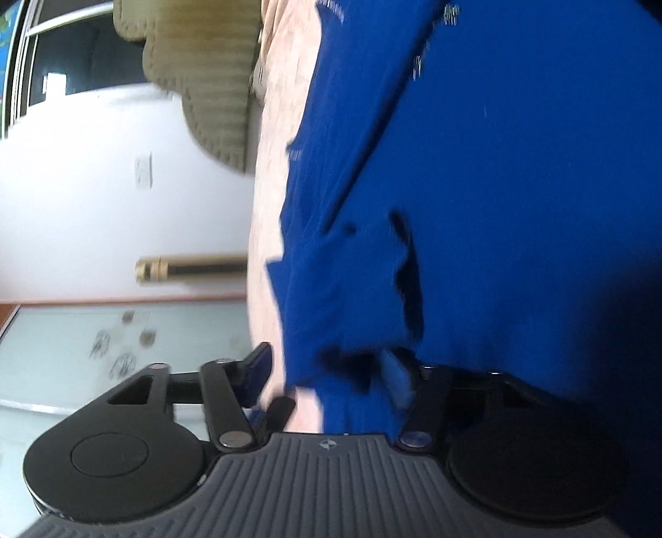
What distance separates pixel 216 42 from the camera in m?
1.041

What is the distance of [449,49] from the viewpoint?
0.093 m

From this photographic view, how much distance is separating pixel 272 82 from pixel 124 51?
1232 millimetres

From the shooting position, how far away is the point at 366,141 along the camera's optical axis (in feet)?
0.550

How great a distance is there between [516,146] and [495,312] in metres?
0.055

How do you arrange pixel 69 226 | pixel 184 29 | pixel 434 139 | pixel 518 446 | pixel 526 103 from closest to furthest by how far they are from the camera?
1. pixel 518 446
2. pixel 526 103
3. pixel 434 139
4. pixel 184 29
5. pixel 69 226

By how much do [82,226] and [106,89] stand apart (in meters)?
0.751

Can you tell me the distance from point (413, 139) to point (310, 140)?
170 millimetres

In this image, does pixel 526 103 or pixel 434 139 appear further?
pixel 434 139

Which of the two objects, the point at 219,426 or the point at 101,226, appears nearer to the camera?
the point at 219,426

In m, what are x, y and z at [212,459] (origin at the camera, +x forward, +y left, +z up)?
(0.051, 0.023, -0.036)

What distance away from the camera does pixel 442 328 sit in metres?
0.120

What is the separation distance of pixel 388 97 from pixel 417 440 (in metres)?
0.155

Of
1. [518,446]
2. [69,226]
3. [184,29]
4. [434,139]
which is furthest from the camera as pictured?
[69,226]

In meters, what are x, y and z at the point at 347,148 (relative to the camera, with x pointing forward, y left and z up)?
(0.196, -0.014, 0.087)

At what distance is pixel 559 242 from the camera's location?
6.8 centimetres

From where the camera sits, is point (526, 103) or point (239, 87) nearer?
point (526, 103)

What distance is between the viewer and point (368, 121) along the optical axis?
165mm

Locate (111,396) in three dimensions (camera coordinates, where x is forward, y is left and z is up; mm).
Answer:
(65, 59, -33)

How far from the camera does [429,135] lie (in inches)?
4.63

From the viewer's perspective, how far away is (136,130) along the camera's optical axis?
46.04 inches

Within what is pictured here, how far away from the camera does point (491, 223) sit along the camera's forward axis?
0.093 m

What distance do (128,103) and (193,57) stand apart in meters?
0.384
